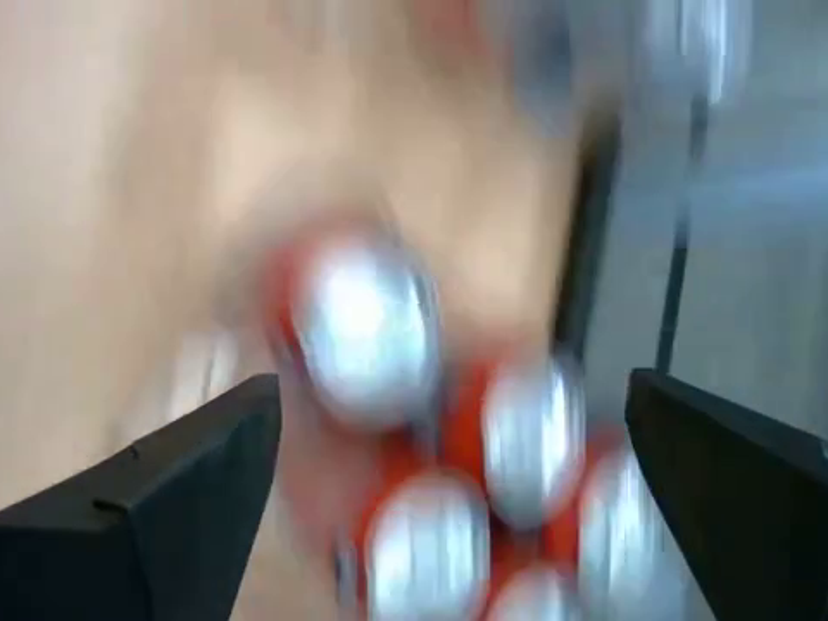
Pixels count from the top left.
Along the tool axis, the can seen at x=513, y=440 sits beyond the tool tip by 9.8 cm.
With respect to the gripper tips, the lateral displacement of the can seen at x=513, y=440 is 3.5 cm to the right.
